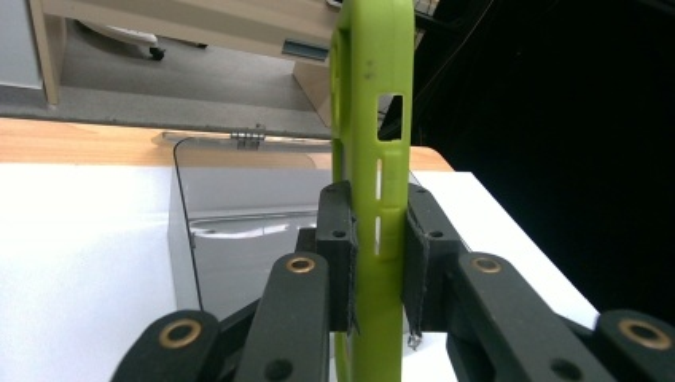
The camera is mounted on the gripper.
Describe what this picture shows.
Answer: A robot gripper holds a green case-like object upright above a table with a clear or grey container on it, with an office floor and furniture in the background.
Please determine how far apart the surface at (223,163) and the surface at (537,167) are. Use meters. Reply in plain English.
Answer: Somewhere around 1.31 m.
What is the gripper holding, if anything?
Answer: The gripper is holding a thin plastic item with slots in its edge, which looks like a phone case.
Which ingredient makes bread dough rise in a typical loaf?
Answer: Yeast
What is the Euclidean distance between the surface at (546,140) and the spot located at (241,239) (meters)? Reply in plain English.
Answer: About 1.29 m.
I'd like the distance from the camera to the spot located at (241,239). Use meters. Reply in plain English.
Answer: Estimated at 0.35 m.
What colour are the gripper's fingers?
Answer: Black or dark grey
